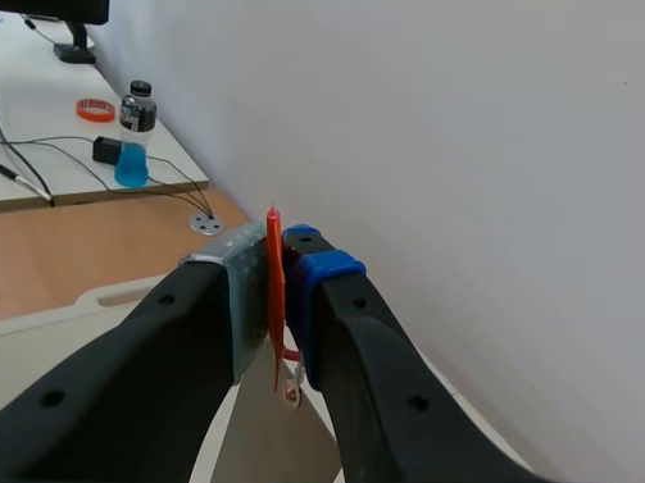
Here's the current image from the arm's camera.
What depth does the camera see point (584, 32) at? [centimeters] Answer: Looks like 54.4 cm.
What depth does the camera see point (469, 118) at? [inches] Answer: Somewhere near 26.2 in.
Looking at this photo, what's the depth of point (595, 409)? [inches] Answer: Maybe 23.6 in.
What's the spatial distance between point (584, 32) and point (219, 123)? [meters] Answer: Around 0.793 m.
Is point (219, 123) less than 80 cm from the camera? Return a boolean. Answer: false
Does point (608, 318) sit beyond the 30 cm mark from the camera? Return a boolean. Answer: true
